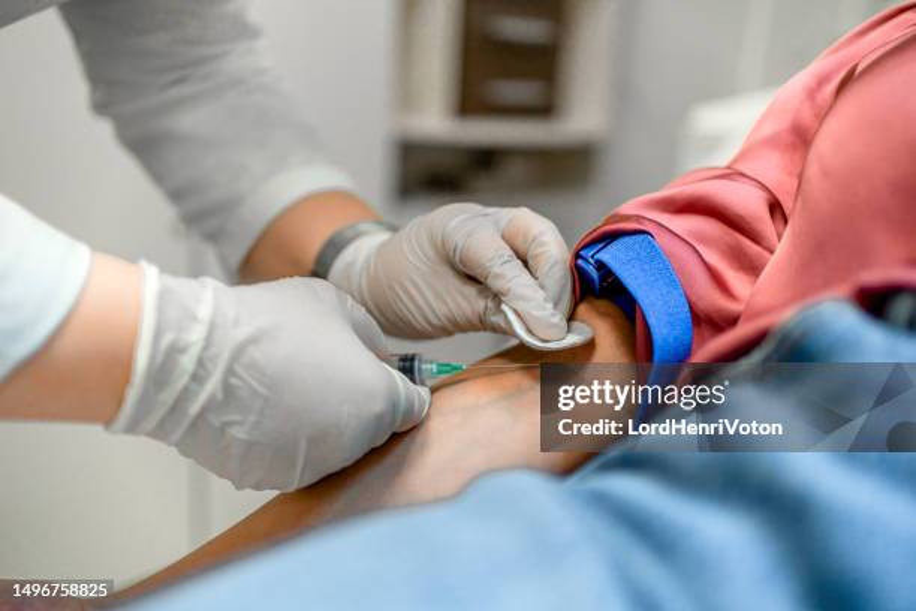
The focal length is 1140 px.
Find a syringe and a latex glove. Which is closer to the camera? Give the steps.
Syringe: pixel (422, 367), depth ≈ 57.3 cm
Latex glove: pixel (262, 379), depth ≈ 51.8 cm
Depths: 51.8 < 57.3
Closer: latex glove
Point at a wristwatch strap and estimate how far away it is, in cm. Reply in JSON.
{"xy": [344, 241], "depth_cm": 71.1}
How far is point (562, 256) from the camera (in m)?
0.588
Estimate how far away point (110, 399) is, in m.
0.488
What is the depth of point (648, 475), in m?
0.452
